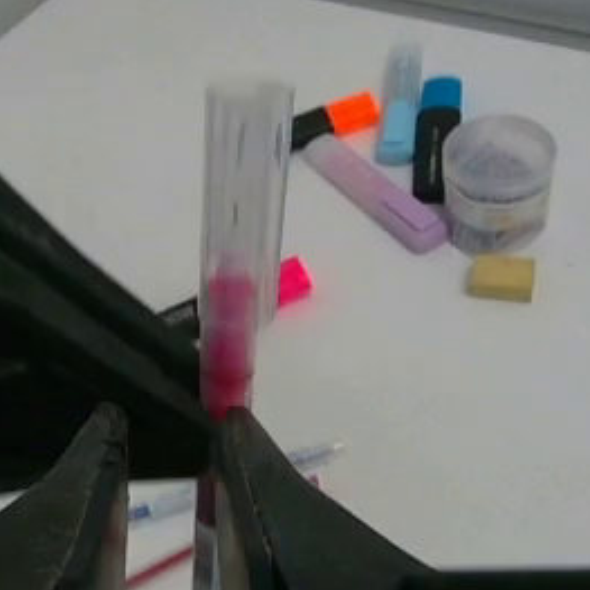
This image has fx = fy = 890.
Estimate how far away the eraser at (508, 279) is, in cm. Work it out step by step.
Physical size: about 3.4 cm
Edges: (467, 279), (535, 279)
Size in pixels = 535 - 467 = 68 px
Depth = focal length * physical size / size in pixels = 890 * 3.4 / 68 = 44.5 cm
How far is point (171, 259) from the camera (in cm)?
55.2
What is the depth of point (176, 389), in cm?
15.6
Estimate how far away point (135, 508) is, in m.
0.44
